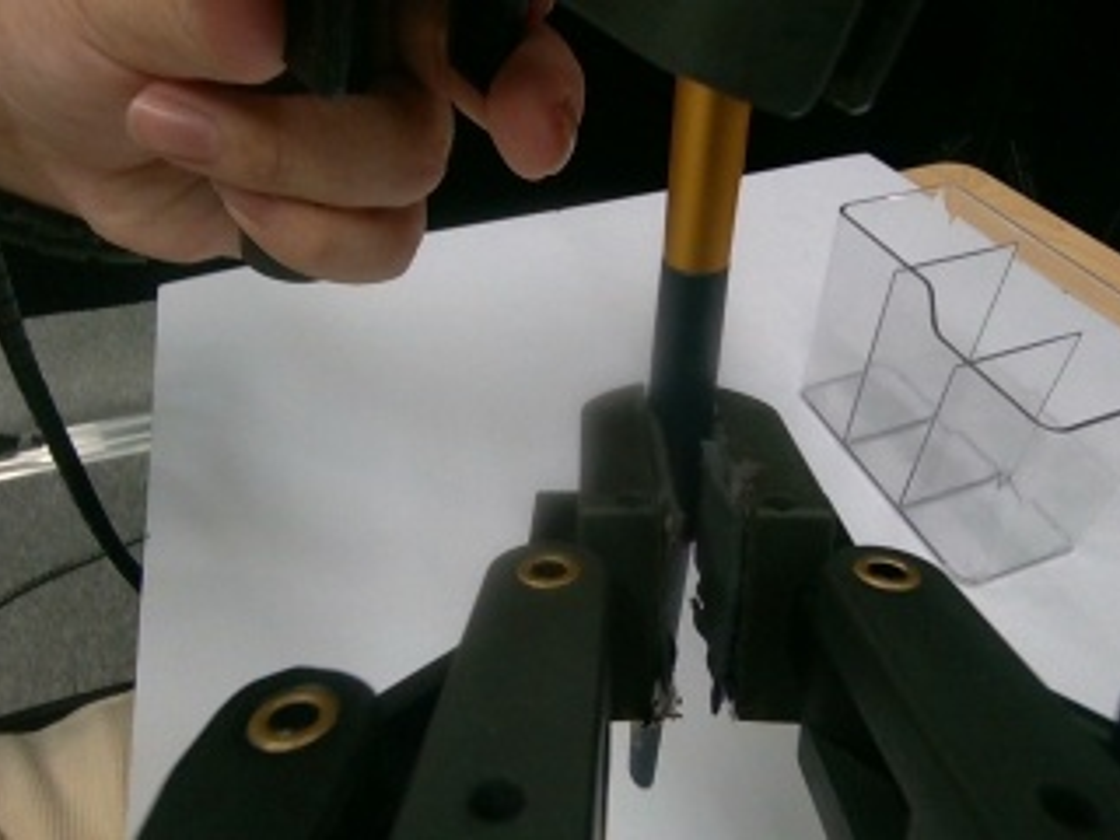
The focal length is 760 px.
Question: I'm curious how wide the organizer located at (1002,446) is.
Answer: 13.2 centimetres

